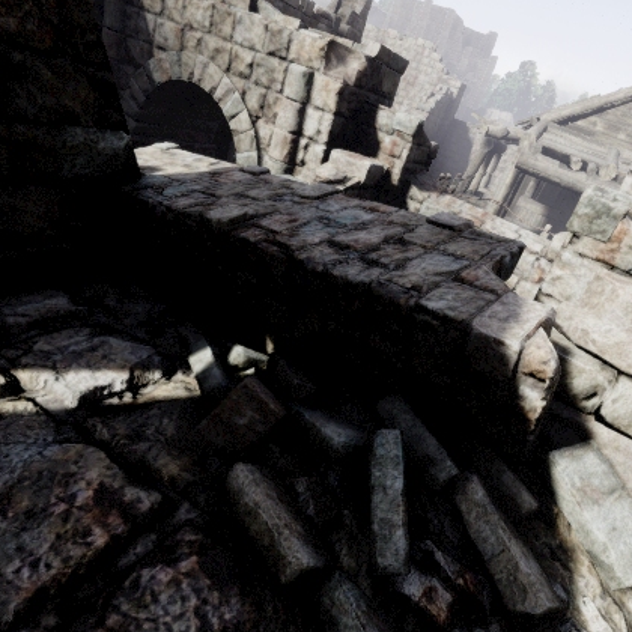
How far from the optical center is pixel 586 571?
227 centimetres

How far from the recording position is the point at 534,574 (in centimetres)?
207

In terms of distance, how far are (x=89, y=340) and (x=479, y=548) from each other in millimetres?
3073

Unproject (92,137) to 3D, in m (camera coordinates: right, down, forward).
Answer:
(-1.78, -1.43, 4.21)

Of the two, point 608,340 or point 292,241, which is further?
point 292,241

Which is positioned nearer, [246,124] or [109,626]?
[109,626]

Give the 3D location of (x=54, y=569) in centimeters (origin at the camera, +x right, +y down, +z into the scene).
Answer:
(-113, 111, 216)

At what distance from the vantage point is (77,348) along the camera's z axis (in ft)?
12.0

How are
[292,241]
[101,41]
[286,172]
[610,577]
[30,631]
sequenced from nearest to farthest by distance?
[30,631]
[610,577]
[292,241]
[101,41]
[286,172]

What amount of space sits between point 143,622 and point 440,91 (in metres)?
32.2

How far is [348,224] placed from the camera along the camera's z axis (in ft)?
12.1

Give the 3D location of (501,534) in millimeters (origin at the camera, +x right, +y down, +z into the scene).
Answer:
(897, 1054, 2171)

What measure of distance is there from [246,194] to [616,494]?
3617 mm

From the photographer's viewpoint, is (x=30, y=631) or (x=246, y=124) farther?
(x=246, y=124)

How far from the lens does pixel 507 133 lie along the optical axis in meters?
18.7

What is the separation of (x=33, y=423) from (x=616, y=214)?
3.68 metres

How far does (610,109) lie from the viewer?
13.7 m

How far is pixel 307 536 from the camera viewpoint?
236 cm

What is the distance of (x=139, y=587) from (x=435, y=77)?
33.5 metres

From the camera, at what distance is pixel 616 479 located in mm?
2518

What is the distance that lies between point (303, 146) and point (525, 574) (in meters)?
7.86

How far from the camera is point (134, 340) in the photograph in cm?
393

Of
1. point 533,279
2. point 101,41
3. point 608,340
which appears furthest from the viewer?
point 533,279
